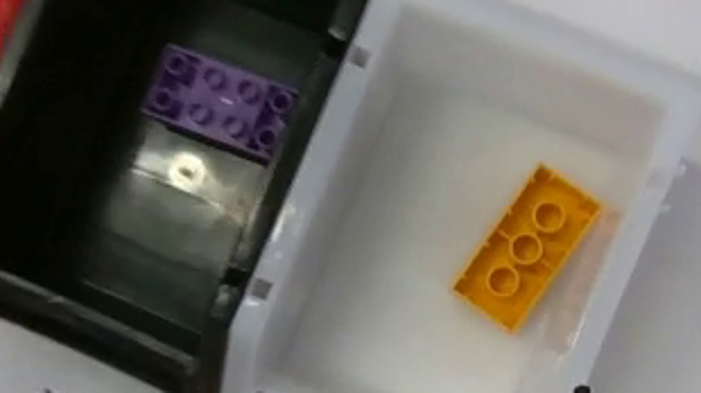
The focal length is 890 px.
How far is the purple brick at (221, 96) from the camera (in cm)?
38.3
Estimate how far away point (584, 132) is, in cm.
36.9
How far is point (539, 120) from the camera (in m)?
0.381
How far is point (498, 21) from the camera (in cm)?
31.6
